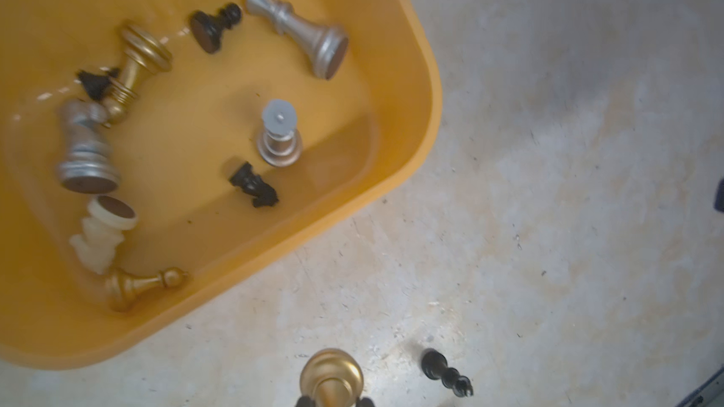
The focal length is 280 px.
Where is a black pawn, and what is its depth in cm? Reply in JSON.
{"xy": [208, 26], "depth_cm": 17.4}
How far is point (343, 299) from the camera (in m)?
0.204
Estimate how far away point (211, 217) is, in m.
0.187
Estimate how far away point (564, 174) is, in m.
0.234
